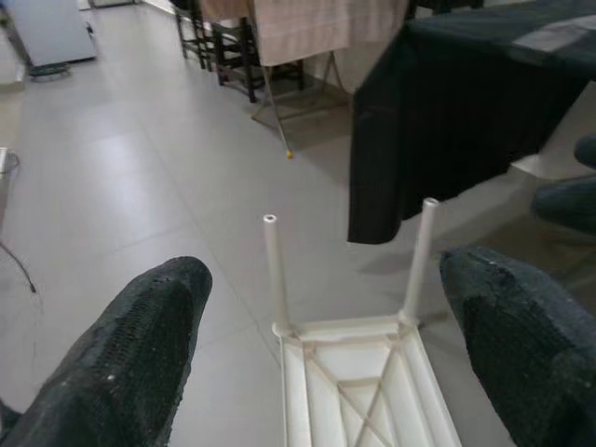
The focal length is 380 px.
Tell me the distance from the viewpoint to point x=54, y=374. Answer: 6 centimeters, roughly.
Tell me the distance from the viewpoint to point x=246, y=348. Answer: 98 centimeters, roughly.
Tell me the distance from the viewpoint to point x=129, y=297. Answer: 8 centimeters, roughly.
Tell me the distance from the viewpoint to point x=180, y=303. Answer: 8 centimeters, roughly.
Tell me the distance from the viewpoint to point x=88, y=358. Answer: 6 centimeters, roughly.
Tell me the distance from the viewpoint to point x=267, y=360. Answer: 95 centimeters, roughly.
